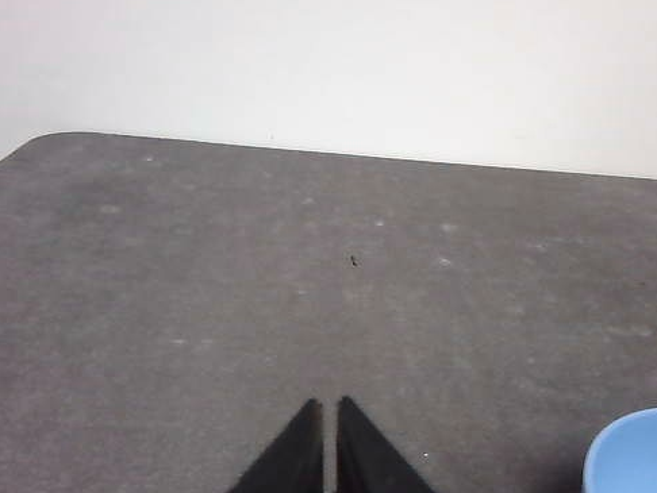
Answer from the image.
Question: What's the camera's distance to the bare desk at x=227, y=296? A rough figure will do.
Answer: About 42 cm.

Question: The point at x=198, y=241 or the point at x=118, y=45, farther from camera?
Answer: The point at x=118, y=45.

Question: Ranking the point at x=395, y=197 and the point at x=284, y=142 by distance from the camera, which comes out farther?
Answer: The point at x=284, y=142.

